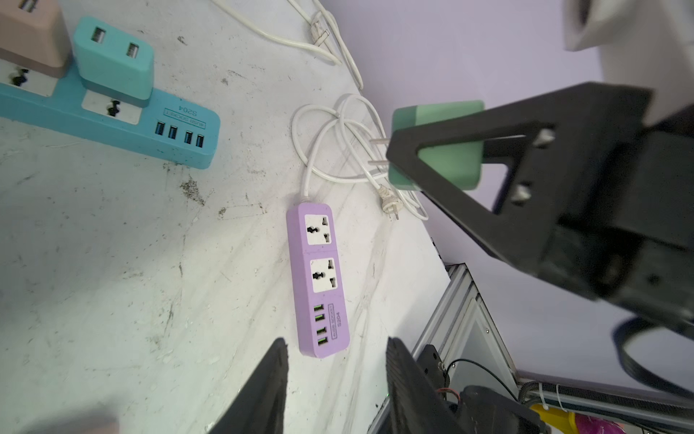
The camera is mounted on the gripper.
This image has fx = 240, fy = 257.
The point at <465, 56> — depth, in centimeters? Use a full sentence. The camera sees the point at <465, 56> at a depth of 41.4 cm.
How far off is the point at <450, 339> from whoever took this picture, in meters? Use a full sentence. The point at <450, 339> has a depth from the camera of 0.444 m.
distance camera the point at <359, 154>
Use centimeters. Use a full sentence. The point at <359, 154> lies at roughly 42.9 cm from the camera.
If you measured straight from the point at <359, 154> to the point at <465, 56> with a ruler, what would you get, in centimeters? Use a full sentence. distance from the point at <359, 154> to the point at <465, 56> is roughly 23.5 cm
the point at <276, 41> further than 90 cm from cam no
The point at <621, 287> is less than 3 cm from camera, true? no
